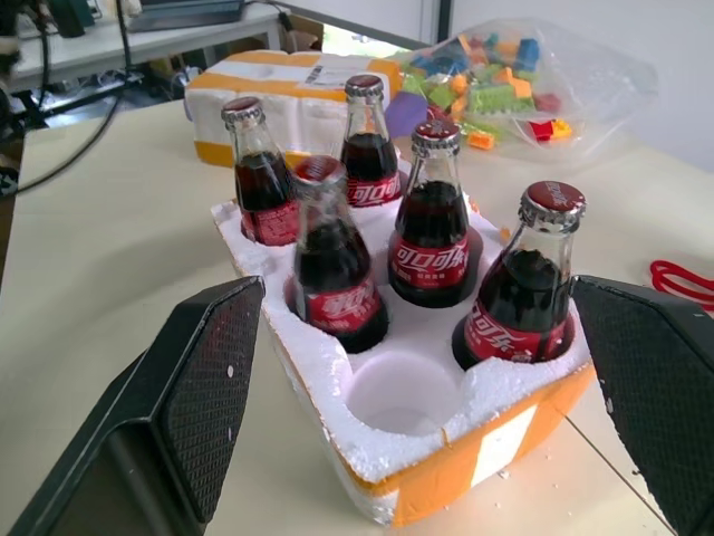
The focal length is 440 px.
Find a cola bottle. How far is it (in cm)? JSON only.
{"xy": [517, 321], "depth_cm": 22.6}
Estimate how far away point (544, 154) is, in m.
0.55
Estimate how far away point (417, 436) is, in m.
0.23
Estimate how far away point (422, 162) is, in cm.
25.6
